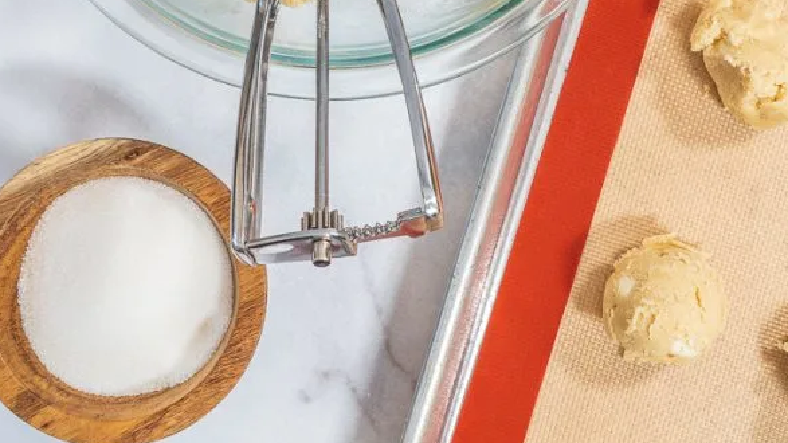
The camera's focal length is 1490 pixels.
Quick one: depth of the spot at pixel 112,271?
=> 53.2 centimeters.
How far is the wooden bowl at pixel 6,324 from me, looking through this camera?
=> 52.3 centimeters.
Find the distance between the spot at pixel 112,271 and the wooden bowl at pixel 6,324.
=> 3.9 centimeters.
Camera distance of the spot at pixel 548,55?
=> 55.8 centimeters.
